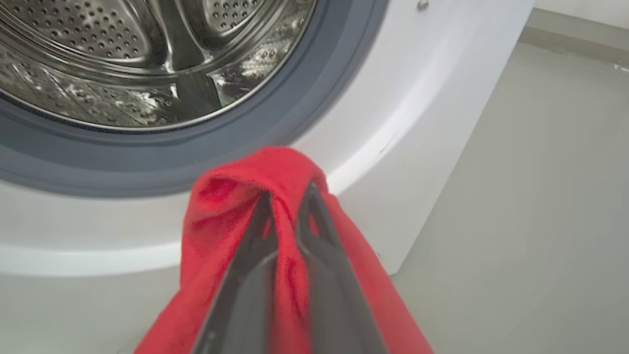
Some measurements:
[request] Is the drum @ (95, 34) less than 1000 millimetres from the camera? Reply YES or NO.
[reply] YES
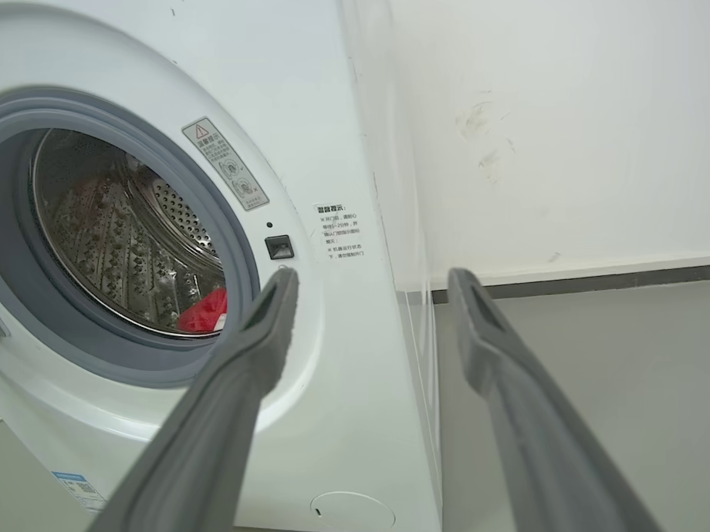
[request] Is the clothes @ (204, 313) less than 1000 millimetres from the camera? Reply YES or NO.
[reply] YES
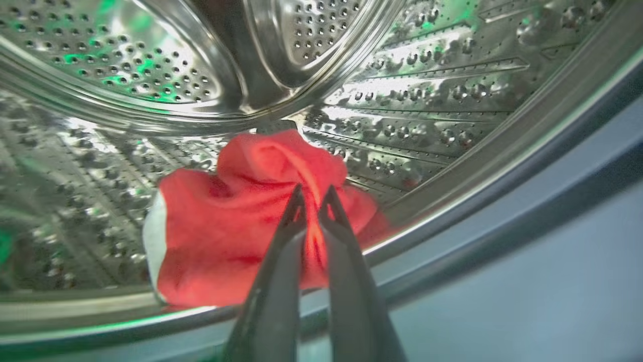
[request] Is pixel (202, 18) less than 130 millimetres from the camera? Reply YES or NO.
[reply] NO
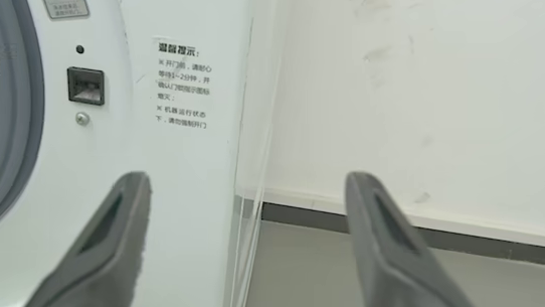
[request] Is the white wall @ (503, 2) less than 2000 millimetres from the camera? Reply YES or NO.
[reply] YES
